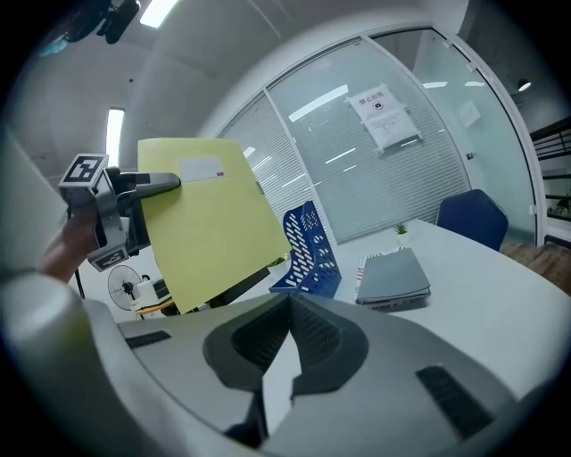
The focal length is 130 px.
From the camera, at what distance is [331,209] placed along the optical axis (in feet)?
3.05

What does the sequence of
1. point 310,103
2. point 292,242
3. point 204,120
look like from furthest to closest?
point 204,120, point 310,103, point 292,242

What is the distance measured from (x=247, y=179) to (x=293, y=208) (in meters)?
0.81

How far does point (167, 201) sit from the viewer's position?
16.8cm

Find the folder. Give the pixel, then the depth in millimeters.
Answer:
[209,223], 198 millimeters

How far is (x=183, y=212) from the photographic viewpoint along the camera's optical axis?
18.0cm

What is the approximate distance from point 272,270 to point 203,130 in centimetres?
207.8

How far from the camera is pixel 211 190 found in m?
0.22

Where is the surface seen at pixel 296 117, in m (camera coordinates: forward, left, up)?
(0.912, -0.064, 0.887)

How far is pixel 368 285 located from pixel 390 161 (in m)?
0.83

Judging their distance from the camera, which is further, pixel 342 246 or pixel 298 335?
pixel 342 246

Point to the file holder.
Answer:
[308,245]

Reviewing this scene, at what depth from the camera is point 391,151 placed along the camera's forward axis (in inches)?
26.53

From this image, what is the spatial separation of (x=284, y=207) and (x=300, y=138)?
0.56 metres

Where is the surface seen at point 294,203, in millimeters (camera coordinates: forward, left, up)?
(1059, -49, 185)

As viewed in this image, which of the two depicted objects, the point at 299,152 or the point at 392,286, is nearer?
the point at 392,286

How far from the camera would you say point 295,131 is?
94.1 cm

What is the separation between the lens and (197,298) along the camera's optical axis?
154mm

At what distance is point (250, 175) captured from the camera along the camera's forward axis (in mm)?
282
